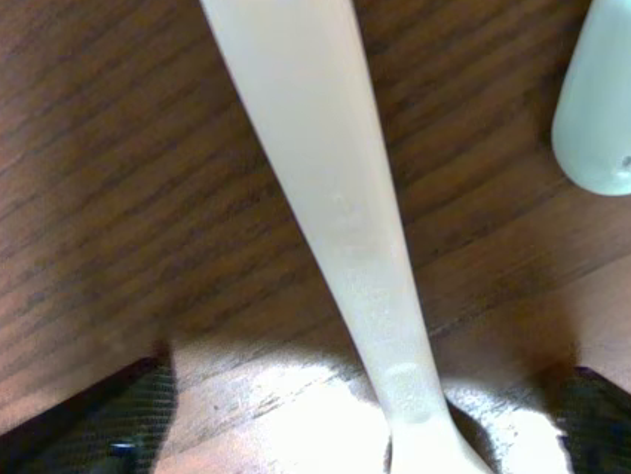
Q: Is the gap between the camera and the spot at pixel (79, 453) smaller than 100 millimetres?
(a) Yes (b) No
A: a
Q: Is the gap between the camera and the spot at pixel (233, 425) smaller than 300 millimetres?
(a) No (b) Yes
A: b
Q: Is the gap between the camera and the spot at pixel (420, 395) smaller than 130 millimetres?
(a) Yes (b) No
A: a
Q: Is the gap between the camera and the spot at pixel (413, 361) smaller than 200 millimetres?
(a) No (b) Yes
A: b
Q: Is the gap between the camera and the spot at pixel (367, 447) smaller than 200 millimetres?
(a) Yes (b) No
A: a
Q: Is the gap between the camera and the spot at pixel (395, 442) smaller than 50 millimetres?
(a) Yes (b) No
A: b
